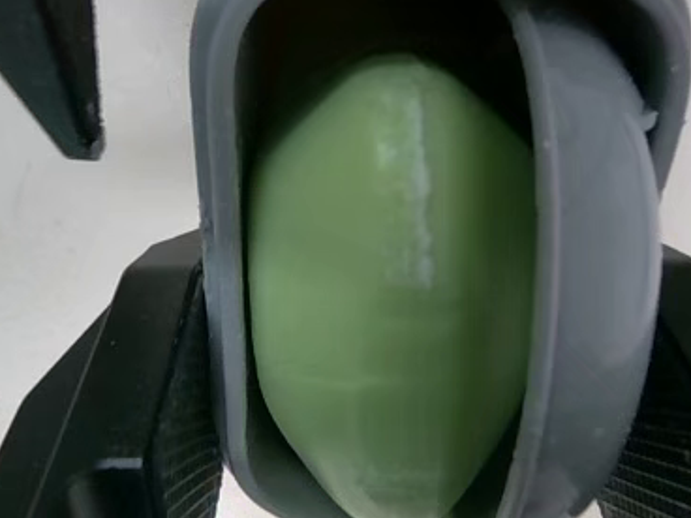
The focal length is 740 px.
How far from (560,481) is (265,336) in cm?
2.7

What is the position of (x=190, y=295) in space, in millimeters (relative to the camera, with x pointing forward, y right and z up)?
(67, -14, -3)

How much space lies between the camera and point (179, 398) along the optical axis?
0.201 feet

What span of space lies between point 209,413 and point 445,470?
22mm

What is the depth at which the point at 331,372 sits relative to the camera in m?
0.061

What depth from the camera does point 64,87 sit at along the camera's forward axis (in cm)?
6.5

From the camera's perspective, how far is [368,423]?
0.062m

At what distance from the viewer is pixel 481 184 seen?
0.057 m

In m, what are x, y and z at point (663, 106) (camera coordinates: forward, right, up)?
(0.065, 0.028, 0.014)

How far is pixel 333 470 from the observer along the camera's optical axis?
0.217 feet

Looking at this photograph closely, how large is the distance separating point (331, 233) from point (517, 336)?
17mm

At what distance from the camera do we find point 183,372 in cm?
6.3

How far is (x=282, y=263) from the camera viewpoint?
2.44 inches

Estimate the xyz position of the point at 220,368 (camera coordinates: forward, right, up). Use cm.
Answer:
(6.9, -1.2, -1.0)

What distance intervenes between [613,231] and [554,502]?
23 millimetres

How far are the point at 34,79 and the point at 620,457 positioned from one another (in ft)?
0.205

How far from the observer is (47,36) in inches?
2.47
